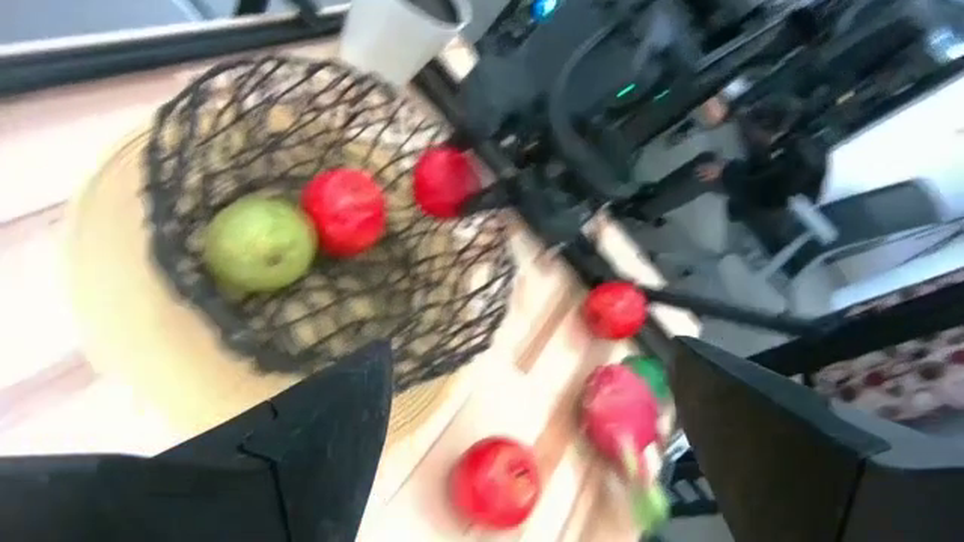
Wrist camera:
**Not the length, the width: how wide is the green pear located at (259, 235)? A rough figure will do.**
3in

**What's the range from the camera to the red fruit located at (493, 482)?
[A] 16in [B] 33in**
A

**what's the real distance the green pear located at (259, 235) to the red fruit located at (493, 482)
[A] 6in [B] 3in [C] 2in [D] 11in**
D

